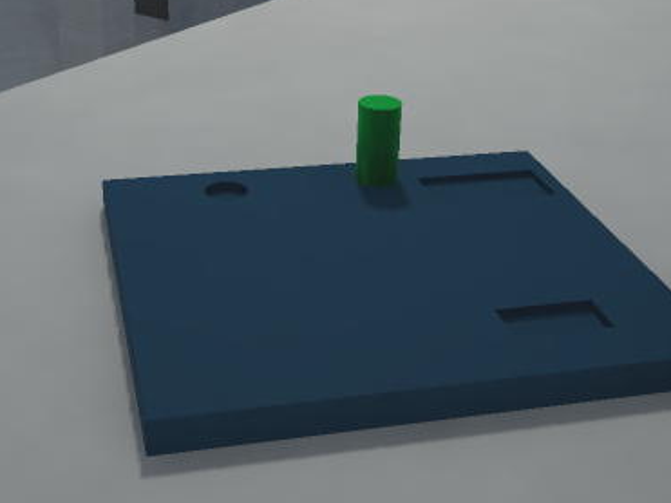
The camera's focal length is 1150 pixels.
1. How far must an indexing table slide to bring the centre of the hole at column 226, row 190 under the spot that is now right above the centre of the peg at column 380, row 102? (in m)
0.062 m
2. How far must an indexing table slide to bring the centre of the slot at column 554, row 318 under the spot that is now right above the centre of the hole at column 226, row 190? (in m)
0.147 m
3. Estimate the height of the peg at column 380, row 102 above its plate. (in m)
0.033 m
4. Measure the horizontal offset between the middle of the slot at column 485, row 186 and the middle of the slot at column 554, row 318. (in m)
0.105 m
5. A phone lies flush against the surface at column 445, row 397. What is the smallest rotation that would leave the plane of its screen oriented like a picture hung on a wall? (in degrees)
1 degree
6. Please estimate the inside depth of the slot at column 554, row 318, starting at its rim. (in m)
0.004 m
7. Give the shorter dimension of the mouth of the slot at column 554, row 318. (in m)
0.018 m
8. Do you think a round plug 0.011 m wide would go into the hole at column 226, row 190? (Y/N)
Y
